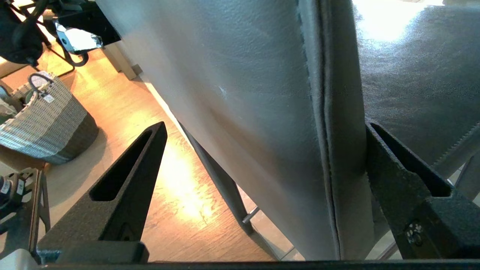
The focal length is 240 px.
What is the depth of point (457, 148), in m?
0.210
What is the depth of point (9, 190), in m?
0.441
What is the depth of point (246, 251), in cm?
74.9
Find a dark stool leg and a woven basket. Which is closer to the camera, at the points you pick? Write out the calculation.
Dark stool leg: pixel (225, 185), depth ≈ 58.6 cm
Woven basket: pixel (50, 132), depth ≈ 126.5 cm
Comparison: 58.6 < 126.5
Answer: dark stool leg
